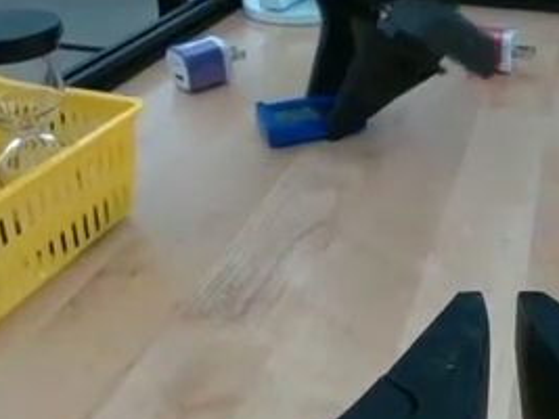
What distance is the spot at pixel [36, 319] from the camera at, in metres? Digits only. 0.304
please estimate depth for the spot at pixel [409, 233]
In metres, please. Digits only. 0.329
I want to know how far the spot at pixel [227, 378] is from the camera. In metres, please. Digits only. 0.264
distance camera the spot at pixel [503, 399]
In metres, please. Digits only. 0.237
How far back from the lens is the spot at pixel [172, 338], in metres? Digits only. 0.286
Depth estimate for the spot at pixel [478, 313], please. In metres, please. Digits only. 0.092
